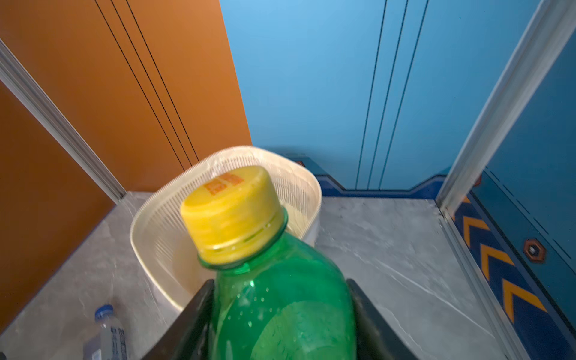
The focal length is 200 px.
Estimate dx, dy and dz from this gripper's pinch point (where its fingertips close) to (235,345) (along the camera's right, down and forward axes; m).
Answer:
(-0.013, -0.001, -0.032)

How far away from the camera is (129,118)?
61.7 centimetres

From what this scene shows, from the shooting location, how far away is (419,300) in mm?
443

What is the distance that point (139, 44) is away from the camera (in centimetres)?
48.0

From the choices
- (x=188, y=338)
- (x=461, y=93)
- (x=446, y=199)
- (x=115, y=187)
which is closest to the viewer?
(x=188, y=338)

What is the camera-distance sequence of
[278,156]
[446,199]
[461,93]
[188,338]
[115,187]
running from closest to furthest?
[188,338] → [278,156] → [461,93] → [446,199] → [115,187]

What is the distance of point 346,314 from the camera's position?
0.227ft

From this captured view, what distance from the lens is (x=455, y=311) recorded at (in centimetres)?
42.2

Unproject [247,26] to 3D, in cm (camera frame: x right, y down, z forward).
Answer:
(-7.0, -29.5, 42.8)

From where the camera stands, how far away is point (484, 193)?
507 millimetres

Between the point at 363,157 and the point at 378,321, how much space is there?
581mm

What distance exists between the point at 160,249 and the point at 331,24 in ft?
1.65

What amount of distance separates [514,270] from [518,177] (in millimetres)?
186

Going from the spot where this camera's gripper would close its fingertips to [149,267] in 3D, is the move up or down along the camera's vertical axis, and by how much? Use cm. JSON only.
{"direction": "down", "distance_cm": 6.0}

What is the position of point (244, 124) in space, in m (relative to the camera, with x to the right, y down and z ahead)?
(-0.106, -0.133, 0.579)

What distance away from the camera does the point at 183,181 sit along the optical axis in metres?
0.37

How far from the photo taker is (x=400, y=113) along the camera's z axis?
50.1cm

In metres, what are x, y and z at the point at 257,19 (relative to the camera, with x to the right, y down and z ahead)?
(-0.049, -0.301, 0.418)

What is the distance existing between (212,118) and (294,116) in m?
0.23

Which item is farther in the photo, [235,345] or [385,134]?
[385,134]

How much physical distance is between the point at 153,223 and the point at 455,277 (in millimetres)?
643

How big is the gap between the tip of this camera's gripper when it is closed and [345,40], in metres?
0.47

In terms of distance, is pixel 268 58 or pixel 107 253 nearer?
pixel 268 58

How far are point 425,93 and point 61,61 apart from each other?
36.21 inches

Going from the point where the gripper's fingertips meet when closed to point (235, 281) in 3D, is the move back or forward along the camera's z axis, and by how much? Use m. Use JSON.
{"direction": "back", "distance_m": 0.024}

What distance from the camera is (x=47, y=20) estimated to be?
0.47 m

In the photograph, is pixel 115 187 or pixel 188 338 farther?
pixel 115 187
